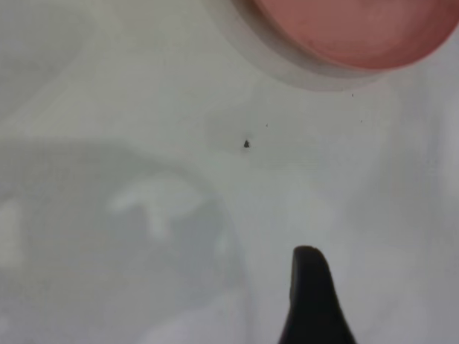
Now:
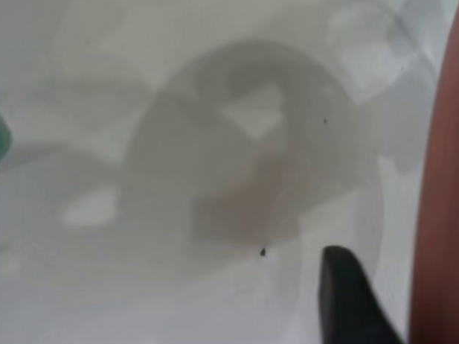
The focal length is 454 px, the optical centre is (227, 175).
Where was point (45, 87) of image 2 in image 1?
[0, 53]
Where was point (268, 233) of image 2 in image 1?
[247, 130]
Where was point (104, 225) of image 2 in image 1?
[93, 161]
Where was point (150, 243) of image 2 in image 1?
[139, 166]
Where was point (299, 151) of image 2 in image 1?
[257, 45]
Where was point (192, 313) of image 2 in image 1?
[195, 216]
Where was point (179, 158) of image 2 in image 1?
[142, 83]
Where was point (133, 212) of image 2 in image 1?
[115, 143]
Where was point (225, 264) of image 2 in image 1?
[214, 167]
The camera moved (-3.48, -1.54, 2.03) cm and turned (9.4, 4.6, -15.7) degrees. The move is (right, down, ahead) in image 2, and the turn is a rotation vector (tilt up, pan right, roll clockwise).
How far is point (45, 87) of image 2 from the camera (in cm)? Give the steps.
In image 1: (0, 53)
Lens distortion: small
Corrected for the turn = (0, 53) rotated by (-9.4, -4.6, 15.7) degrees = (-4, 65)
Disparity in x = -4 - 45 = -49 px
Pixels from centre = -4 - 227 = -231 px
Depth = (focal length × move right - pixels from centre × move ahead) / disparity = (454 × (-3.48) - (-231) × 2.03) / (-49) = (-1579.92 - (-468.93)) / (-49) = -1110.99 / (-49) = 22.7 cm
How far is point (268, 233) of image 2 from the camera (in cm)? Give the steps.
In image 1: (247, 130)
Lens distortion: small
Corrected for the turn = (247, 130) rotated by (-9.4, -4.6, 15.7) degrees = (212, 206)
Disparity in x = 212 - 268 = -56 px
Pixels from centre = 212 - 227 = -15 px
Depth = (focal length × move right - pixels from centre × move ahead) / disparity = (454 × (-3.48) - (-15) × 2.03) / (-56) = (-1579.92 - (-30.45)) / (-56) = -1549.47 / (-56) = 27.7 cm
